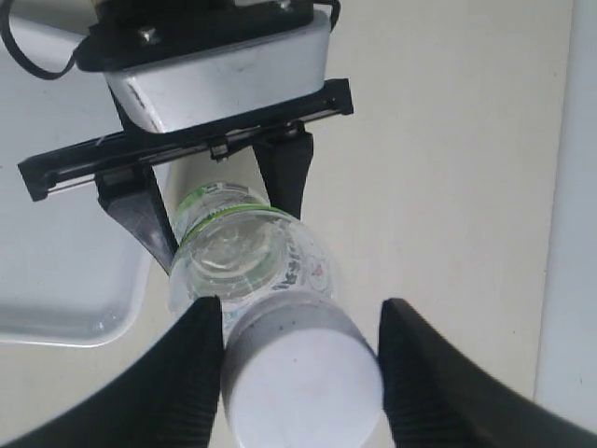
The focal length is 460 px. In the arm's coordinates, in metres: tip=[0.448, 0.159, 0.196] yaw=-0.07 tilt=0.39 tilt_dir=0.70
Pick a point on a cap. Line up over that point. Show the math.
Cap: at (303, 379)
Spot straight below the gripper: (206, 223)
Offset right in the image ≈ -0.007 m (measured parallel to the ground, though from here the point appears right of the landing spot)
Offset up in the image ≈ -0.001 m
Image right, in the arm's axes = (cos(yaw), sin(yaw)) = (cos(-0.07), sin(-0.07)) = (0.998, -0.070)
Image up, in the arm's axes = (-sin(yaw), cos(yaw)) = (0.070, 0.998)
Move = offset right * image right + offset up * image up = -0.007 * (0.998, -0.070) + (-0.001) * (0.070, 0.998) = (-0.007, -0.001) m
New position = tip + move = (0.448, 0.159) + (-0.007, -0.001) = (0.441, 0.158) m
Distance to move = sqrt((-0.007)^2 + (-0.001)^2) = 0.007 m
Already lined up (within 0.02 m)? 0.007 < 0.02, so yes
